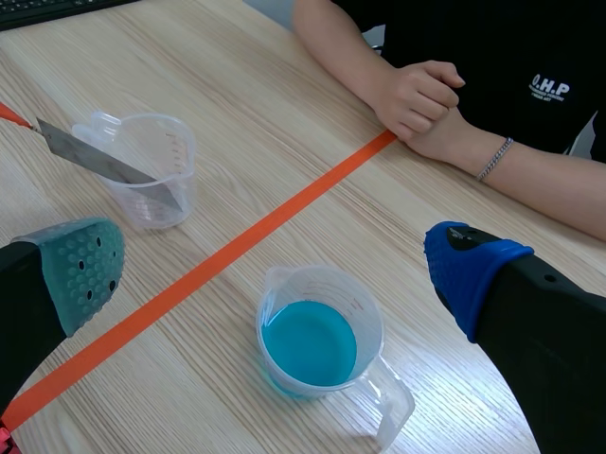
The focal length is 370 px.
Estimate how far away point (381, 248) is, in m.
0.414
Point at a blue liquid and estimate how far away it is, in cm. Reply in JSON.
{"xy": [310, 340], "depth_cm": 32.6}
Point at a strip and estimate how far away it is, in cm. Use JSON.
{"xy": [53, 385], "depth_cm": 29.2}
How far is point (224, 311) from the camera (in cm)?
34.7
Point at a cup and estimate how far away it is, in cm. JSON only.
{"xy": [154, 142], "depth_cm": 37.8}
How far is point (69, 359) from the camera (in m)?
0.304
